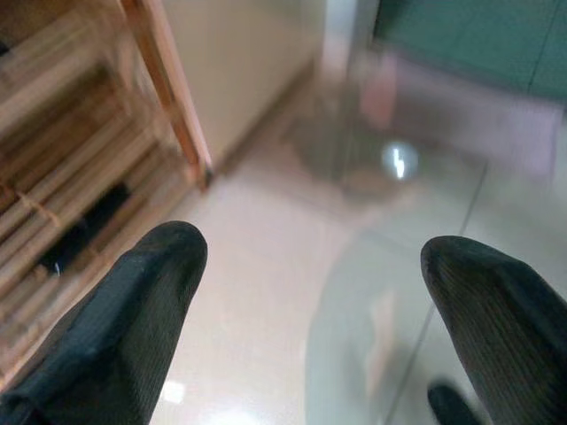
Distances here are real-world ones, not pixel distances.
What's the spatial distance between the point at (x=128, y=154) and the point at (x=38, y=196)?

17.6 cm.

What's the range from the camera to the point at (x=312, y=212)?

83.5 cm.

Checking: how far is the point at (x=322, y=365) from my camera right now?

69.7 cm.

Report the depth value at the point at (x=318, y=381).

68.4 cm.

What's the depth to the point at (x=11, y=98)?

42.3 cm.

